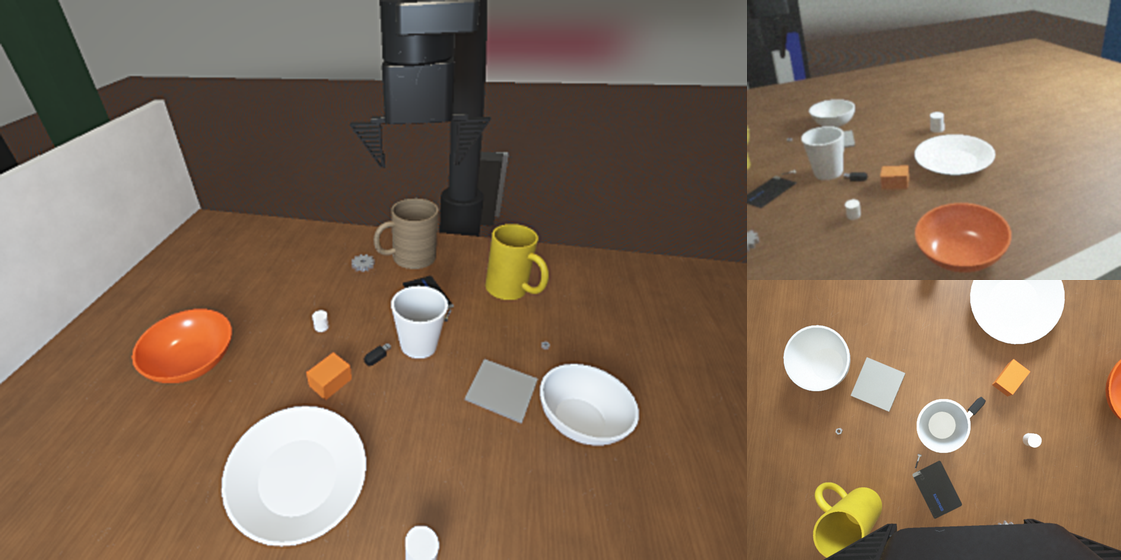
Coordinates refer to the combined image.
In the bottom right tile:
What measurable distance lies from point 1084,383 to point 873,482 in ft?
1.31

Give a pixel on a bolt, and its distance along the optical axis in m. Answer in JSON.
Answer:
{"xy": [918, 460], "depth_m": 0.387}

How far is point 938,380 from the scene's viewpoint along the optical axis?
0.39 metres

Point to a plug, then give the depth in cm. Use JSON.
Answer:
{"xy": [976, 406], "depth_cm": 37.9}

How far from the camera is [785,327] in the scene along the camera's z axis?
396 mm

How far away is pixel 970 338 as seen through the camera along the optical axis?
1.290 ft

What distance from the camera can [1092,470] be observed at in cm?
39.0

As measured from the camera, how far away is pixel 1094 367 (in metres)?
0.39

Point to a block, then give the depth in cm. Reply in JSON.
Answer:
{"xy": [1011, 378], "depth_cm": 36.5}

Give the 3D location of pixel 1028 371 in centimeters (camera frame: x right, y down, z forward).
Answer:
(15.1, -7.7, 36.5)

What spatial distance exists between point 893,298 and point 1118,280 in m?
0.39

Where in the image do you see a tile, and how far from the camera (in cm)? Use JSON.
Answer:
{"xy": [878, 384], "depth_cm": 38.9}

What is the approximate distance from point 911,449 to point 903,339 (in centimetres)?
19.0

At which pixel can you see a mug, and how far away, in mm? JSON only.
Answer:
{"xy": [842, 523], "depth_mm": 364}

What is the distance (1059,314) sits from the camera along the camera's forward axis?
37.1 centimetres

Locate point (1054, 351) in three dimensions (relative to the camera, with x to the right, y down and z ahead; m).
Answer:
(0.207, -0.117, 0.392)

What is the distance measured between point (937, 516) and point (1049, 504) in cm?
19.2

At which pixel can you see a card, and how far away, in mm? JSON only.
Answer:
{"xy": [937, 490], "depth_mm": 390}

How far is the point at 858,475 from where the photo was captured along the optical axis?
39.2 centimetres

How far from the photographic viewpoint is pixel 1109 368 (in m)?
0.39
